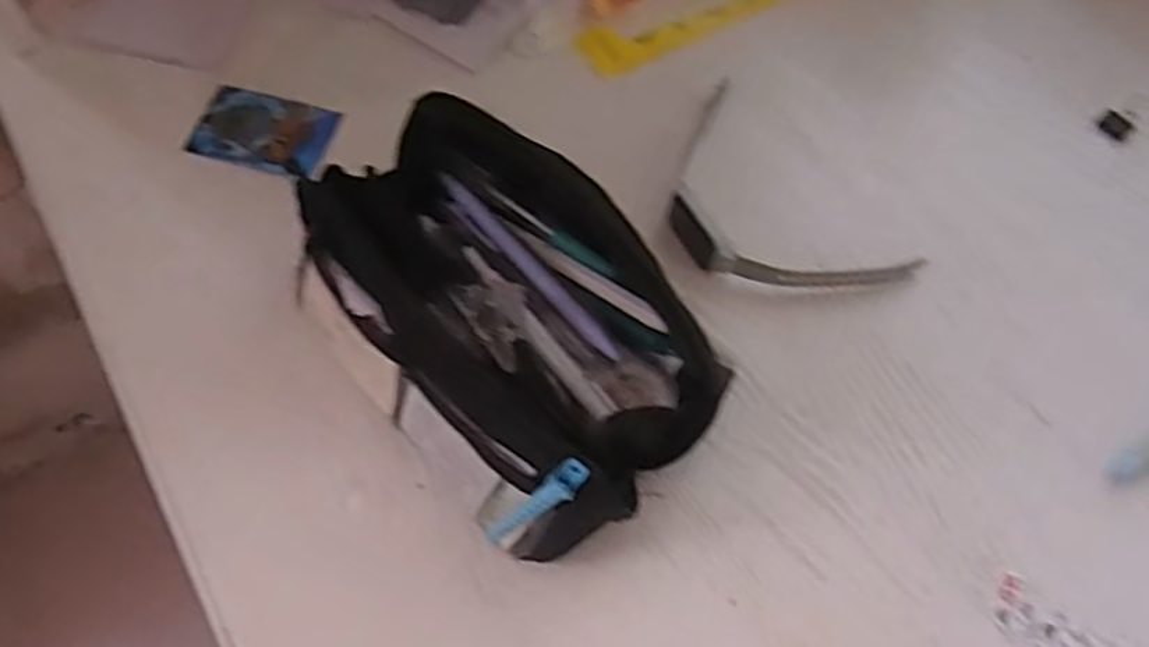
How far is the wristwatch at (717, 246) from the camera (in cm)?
47.0
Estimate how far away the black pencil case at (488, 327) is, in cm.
41.6
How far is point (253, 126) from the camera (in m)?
0.51
